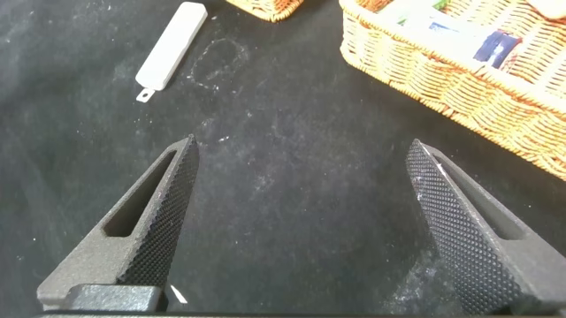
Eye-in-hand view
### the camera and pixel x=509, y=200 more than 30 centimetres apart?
No

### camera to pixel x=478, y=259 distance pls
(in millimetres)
It's 75 millimetres away.

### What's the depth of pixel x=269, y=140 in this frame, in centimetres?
About 28.2 centimetres from the camera.

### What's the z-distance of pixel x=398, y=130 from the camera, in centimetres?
Somewhere near 25.7 centimetres.

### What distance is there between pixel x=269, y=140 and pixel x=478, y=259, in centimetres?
Approximately 22.1 centimetres.

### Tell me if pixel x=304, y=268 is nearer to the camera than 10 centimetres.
No

